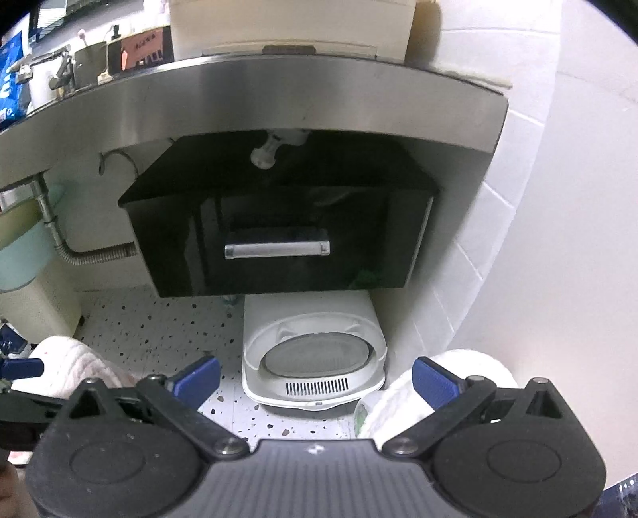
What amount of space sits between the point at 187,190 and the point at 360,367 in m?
0.56

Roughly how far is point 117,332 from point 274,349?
66.5cm

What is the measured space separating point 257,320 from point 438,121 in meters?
0.52

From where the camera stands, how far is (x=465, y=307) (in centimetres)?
37.1

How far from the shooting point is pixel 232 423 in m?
0.71

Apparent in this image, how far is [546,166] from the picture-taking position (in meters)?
0.20

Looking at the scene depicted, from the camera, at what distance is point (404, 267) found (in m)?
0.48

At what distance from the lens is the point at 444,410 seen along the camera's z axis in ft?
0.23

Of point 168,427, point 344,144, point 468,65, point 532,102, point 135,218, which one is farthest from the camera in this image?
point 344,144

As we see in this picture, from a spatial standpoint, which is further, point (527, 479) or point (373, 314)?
point (373, 314)

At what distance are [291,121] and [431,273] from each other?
32.5cm

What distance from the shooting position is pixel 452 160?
36.1 cm

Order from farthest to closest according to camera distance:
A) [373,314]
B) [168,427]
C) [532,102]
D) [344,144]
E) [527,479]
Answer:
[373,314], [344,144], [532,102], [168,427], [527,479]

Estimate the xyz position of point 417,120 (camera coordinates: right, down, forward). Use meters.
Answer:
(0.095, -0.168, 0.250)

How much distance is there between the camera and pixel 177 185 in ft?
1.24

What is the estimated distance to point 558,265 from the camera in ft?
0.70

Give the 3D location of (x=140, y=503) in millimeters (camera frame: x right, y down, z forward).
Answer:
(-32, 38, 34)

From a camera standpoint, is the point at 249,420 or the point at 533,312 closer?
the point at 533,312

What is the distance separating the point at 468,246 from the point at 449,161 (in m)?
0.13

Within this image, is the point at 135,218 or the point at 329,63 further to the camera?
the point at 135,218

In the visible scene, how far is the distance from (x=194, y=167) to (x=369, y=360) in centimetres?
58.4

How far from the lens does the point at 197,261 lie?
16.94 inches

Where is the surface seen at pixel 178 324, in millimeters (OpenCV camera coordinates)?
(-502, 129, 931)
